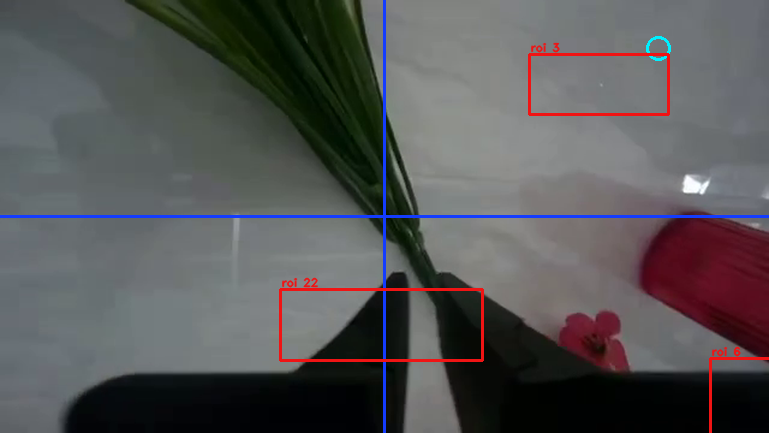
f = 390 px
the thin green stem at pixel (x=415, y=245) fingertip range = 0.049 meters.
